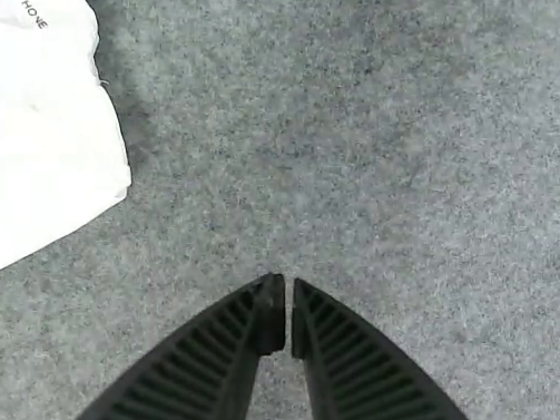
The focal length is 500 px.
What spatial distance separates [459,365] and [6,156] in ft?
0.840

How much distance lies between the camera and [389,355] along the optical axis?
3.98 inches

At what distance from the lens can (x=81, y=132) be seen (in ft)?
0.797

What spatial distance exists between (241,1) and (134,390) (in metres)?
0.210

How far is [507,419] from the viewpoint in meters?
0.271

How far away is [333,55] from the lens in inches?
9.99

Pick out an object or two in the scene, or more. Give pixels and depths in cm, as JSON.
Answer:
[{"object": "white shirt", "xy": [19, 129], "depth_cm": 25.0}]

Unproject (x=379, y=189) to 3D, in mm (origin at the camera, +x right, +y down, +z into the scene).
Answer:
(52, -11, 260)

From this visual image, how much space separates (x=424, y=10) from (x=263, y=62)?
86mm

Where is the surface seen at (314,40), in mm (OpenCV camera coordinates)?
(17, -86, 253)

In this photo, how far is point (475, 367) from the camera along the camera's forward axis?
0.880 feet

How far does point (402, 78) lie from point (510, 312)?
0.455 ft

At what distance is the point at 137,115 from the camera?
0.846 ft

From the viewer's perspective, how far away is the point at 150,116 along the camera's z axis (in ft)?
0.846

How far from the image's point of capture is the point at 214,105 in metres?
0.257
